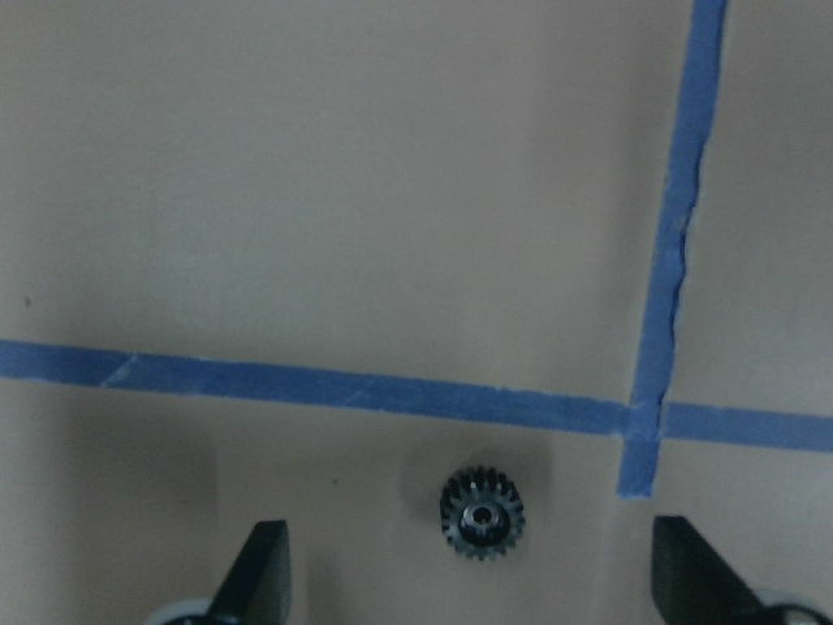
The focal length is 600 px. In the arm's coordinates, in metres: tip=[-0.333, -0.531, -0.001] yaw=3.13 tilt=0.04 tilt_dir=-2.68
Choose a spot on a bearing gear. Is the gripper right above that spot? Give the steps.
Bearing gear: at (483, 514)
Spot straight below the gripper: (466, 531)
Gap right in the image ≈ 0.005 m
Gap up in the image ≈ 0.004 m
Image right, in the arm's axes = (cos(yaw), sin(yaw)) = (cos(3.13), sin(3.13)) = (-1.000, 0.012)
Image up, in the arm's axes = (-sin(yaw), cos(yaw)) = (-0.012, -1.000)
Move = gap right * image right + gap up * image up = 0.005 * (-1.000, 0.012) + 0.004 * (-0.012, -1.000) = (-0.005, -0.004) m
Goal = tip + move = (-0.333, -0.531) + (-0.005, -0.004) = (-0.338, -0.535) m
Length of the move = sqrt((-0.005)^2 + (-0.004)^2) = 0.006 m
Lined up (within 0.02 m)? 0.006 < 0.02, so yes
